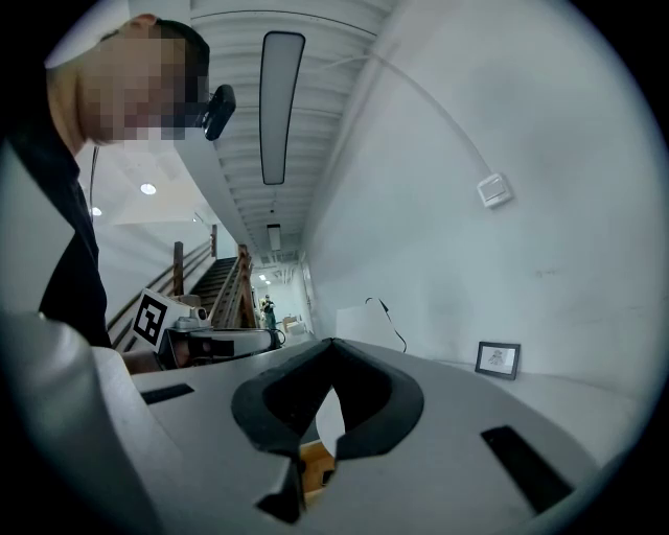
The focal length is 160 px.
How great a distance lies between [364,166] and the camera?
957 millimetres

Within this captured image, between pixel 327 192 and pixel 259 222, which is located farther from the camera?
pixel 259 222

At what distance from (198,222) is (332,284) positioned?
4.42 meters

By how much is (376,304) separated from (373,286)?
660 mm

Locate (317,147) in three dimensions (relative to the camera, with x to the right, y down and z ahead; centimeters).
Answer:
(-17.3, -118.4, 140.4)

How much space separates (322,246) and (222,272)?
304.0 centimetres

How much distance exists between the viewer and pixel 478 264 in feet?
1.41

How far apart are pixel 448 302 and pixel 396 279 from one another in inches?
13.07

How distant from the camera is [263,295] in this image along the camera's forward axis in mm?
4062

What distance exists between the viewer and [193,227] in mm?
3327

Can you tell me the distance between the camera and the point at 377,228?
0.96 metres

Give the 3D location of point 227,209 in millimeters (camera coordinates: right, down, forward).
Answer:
(-1452, -726, 1841)

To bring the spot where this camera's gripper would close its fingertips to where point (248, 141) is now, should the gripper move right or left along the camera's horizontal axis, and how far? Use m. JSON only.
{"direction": "left", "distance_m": 0.794}

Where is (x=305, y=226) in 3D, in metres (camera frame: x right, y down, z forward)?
(-0.554, -0.715, 2.997)

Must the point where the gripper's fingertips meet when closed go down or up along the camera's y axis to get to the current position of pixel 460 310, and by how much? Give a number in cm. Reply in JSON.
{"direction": "down", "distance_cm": 13.6}

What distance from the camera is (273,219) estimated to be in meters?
2.70

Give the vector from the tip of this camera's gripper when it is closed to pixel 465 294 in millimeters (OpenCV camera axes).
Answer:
(500, 65, 377)

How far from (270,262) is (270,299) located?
1.03m

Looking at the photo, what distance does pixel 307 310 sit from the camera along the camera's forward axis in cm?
395.3

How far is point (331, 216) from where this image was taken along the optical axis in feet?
5.43

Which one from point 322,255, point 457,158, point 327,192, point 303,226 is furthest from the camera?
point 303,226

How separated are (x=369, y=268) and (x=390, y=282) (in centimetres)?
23.7

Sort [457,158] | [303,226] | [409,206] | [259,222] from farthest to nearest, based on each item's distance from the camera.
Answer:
[303,226] > [259,222] > [409,206] > [457,158]

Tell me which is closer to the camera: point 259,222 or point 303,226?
point 259,222

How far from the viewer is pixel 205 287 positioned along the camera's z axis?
2858 mm

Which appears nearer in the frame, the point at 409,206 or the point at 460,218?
the point at 460,218

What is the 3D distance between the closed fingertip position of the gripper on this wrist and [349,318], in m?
0.36
